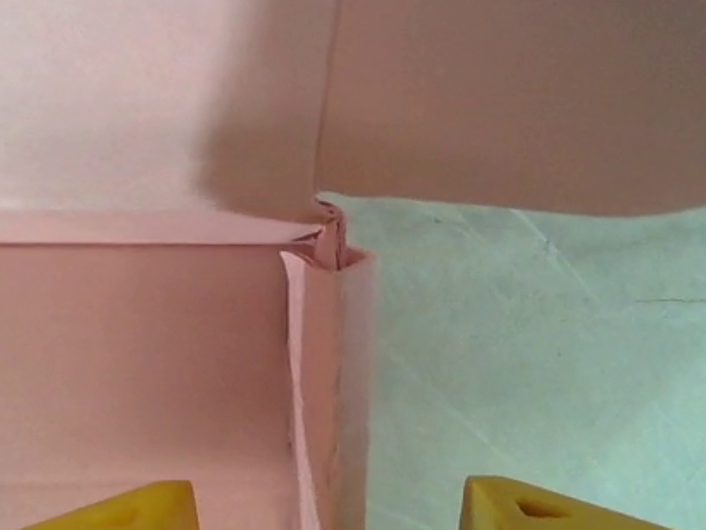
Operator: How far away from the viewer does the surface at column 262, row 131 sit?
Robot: It's roughly 11.6 cm from the lens.
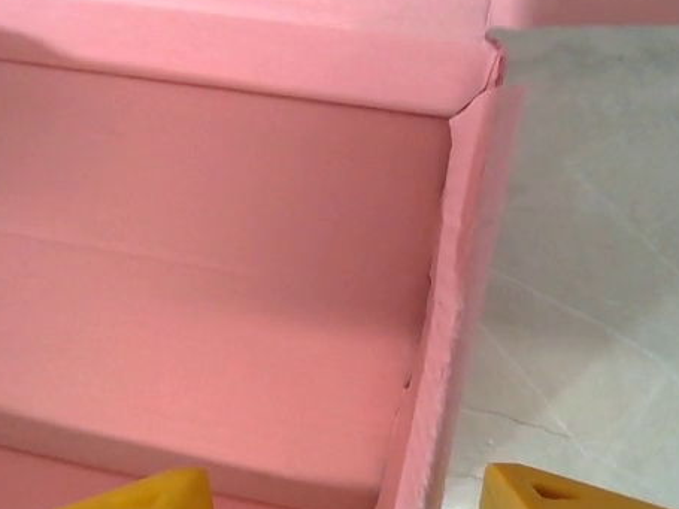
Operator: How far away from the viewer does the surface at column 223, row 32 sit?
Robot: It's roughly 10.5 cm from the lens.
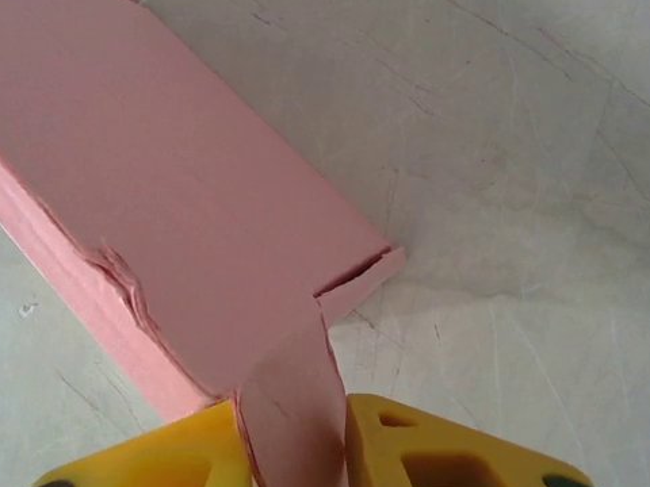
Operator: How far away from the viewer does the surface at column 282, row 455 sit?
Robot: It's roughly 7.4 cm from the lens.
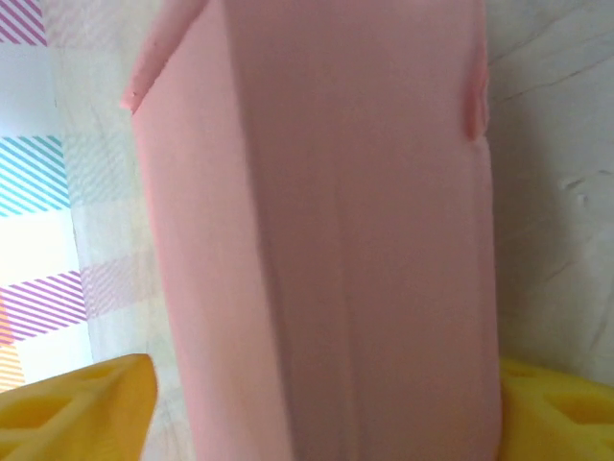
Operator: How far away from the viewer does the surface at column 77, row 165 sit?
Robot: It's roughly 35.4 cm from the lens.
